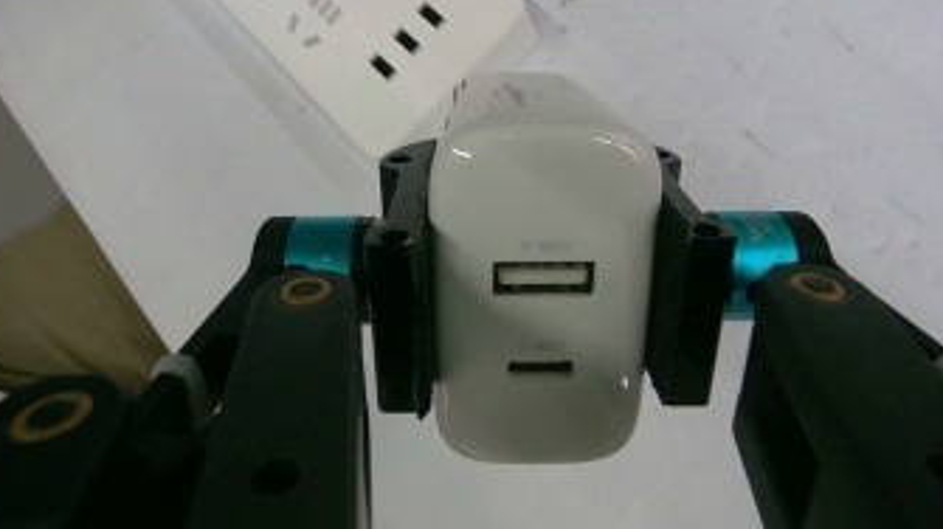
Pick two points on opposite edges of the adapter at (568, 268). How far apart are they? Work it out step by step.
Physical size ≈ 3.2 cm
Endpoints: (434, 268), (651, 268)
Size in the image = 651 - 434 = 217 px
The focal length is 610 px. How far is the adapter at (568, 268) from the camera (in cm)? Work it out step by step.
Distance from the camera = focal length × physical size / size in the image = 610 × 3.2 / 217 = 9.0 cm
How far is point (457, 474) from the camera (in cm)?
23.2
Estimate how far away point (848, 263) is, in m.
0.212
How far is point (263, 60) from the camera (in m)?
0.295
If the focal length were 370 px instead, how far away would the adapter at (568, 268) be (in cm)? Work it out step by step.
Distance from the camera = focal length × physical size / size in the image = 370 × 3.2 / 217 = 5.5 cm
